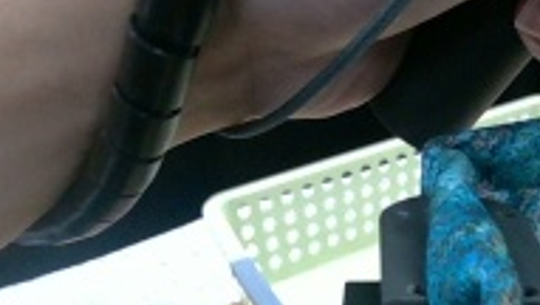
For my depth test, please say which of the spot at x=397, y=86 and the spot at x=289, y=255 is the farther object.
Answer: the spot at x=289, y=255
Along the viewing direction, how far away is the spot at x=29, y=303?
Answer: roughly 136.9 centimeters
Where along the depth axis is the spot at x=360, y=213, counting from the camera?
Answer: roughly 43.4 centimeters
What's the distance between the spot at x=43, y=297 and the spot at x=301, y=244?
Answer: roughly 107.7 centimeters
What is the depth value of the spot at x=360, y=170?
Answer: roughly 42.2 centimeters
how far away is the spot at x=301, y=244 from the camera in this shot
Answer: roughly 42.3 centimeters
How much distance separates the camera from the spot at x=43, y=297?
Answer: roughly 135.6 centimeters
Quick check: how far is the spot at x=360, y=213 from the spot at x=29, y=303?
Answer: roughly 112.2 centimeters
